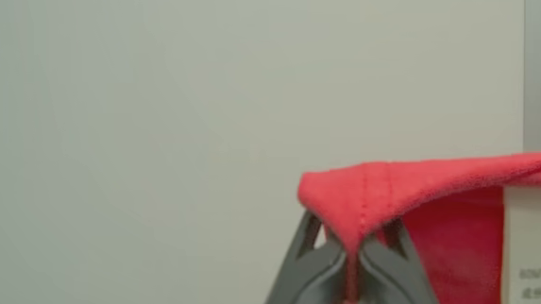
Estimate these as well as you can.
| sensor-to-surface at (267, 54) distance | 403 millimeters. |
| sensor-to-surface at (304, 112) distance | 404 millimeters. |
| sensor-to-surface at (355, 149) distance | 406 millimeters. |
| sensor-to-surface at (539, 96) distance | 412 millimeters. |
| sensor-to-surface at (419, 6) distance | 408 millimeters. |
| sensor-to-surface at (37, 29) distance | 396 millimeters. |
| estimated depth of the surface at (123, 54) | 399 millimeters. |
